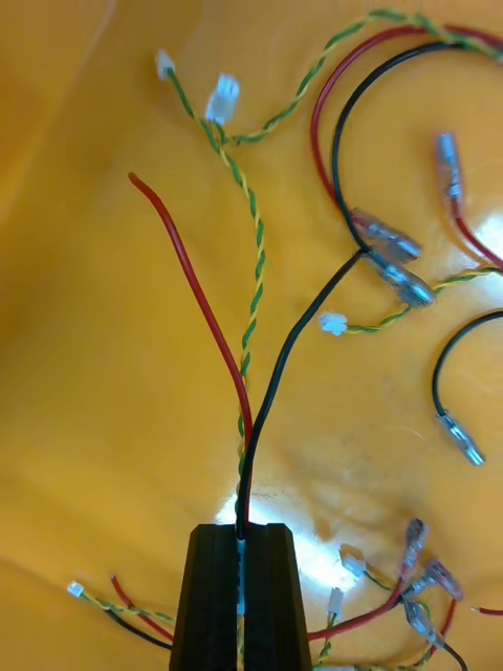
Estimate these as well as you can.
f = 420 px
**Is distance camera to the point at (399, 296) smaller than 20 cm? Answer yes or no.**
Yes.

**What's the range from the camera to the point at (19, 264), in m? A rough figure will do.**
Approximately 0.13 m.

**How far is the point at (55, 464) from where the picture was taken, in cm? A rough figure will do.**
It's 15 cm away.

